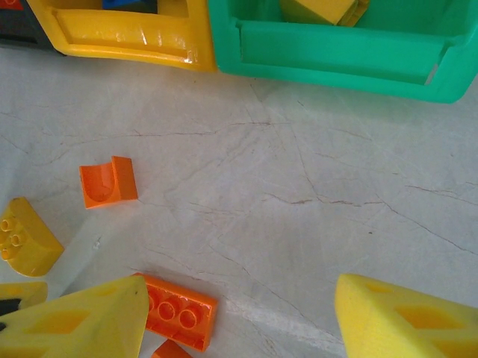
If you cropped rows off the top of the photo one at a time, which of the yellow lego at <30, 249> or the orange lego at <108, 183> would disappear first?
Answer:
the orange lego
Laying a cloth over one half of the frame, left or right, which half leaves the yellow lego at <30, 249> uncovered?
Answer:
right
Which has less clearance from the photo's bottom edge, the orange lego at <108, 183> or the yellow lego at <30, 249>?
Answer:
the yellow lego
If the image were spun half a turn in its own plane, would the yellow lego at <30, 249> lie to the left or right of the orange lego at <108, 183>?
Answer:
right
